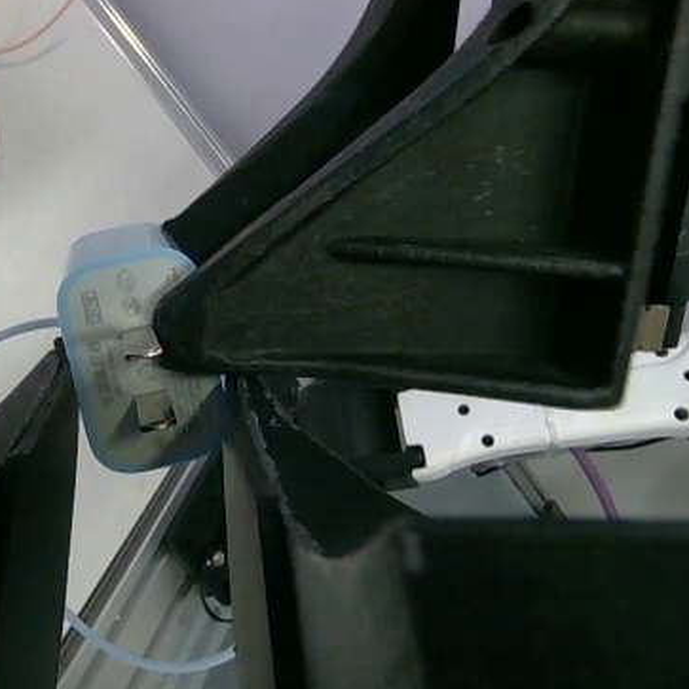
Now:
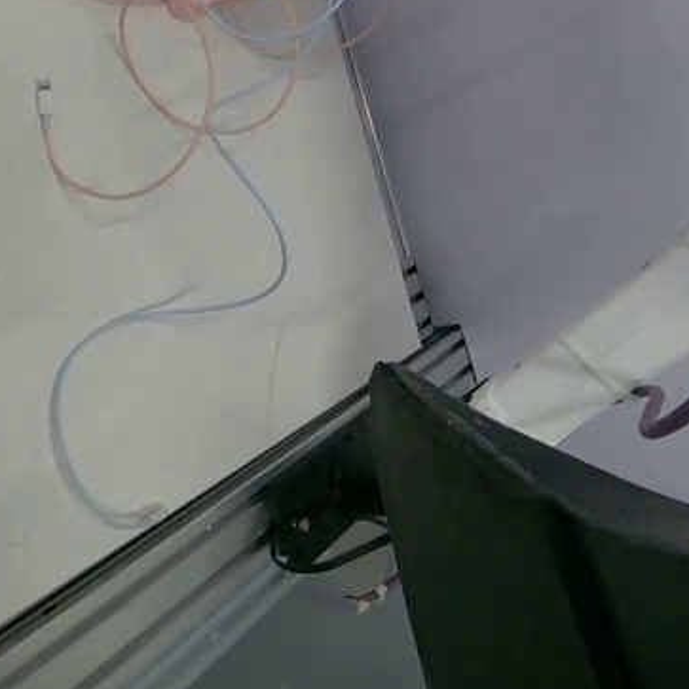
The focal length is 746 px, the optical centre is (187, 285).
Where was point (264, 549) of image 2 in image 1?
[192, 592]
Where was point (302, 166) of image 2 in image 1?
[79, 160]
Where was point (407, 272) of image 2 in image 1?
hidden
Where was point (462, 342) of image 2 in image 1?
hidden
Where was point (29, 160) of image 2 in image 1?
out of view
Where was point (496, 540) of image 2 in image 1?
on the gripper
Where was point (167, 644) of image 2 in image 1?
out of view
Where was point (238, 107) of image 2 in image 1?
out of view
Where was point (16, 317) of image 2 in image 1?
out of view
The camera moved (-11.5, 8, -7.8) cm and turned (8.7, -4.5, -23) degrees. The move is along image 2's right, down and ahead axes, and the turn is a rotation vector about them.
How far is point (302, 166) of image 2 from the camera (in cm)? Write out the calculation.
Same point in image 1: (79, 160)
Lens distortion: small
Without the rotation = (79, 160) rotated by (-8.7, 4.5, 23) degrees = (172, 252)
Shift in x = 172 - 302 = -130 px
Pixels from centre = 172 - 187 = -15 px
Depth = (focal length * move right - pixels from centre * move ahead) / shift = (746 * (-11.5) - (-15) * (-7.8)) / (-130) = (-8579 - 117) / (-130) = -8696 / (-130) = 66.9 cm
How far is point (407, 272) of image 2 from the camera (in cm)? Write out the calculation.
Same point in image 1: hidden, so can't triangulate
Estimated depth ≈ 80.7 cm
